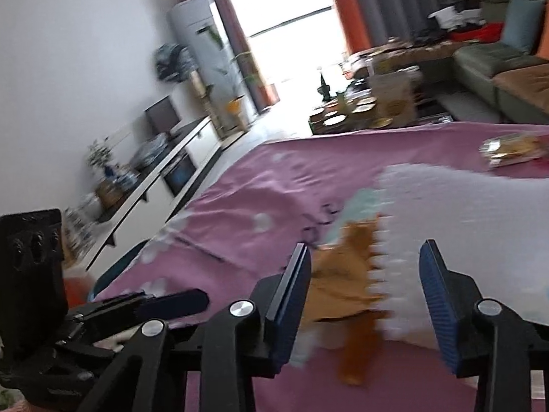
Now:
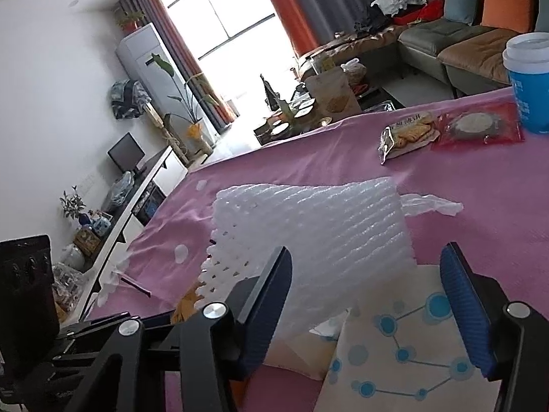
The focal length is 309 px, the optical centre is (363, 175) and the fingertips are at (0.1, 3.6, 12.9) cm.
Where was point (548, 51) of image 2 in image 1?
out of view
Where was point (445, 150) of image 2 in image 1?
[547, 168]
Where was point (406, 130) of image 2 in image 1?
[514, 144]
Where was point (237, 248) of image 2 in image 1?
[419, 223]
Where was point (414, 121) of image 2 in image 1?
[518, 137]
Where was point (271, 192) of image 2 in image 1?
[452, 176]
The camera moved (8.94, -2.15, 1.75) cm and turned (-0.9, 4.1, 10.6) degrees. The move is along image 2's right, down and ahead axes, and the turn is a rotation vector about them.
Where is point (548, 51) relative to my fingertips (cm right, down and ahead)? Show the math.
In image 1: out of view, so can't triangulate
Depth by eye ≈ 19.0 cm
Right of the camera ≈ 14.0 cm
Down from the camera ≈ -9.5 cm
Offset = (right, down, depth) − fingertips = (14.0, -9.5, 19.0) − (0.1, 3.6, 12.9) = (13.9, -13.1, 6.1) cm
If I closed now, would that point be between the fingertips? no
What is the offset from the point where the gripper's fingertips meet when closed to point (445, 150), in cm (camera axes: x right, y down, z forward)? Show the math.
In image 1: (547, 168)
Lens distortion: too large to triangulate
Depth by eye ≈ 26.7 cm
Right of the camera ≈ 7.2 cm
Down from the camera ≈ -2.3 cm
Offset = (right, down, depth) − fingertips = (7.2, -2.3, 26.7) − (0.1, 3.6, 12.9) = (7.1, -5.9, 13.8) cm
If I closed now, would that point be between the fingertips? no
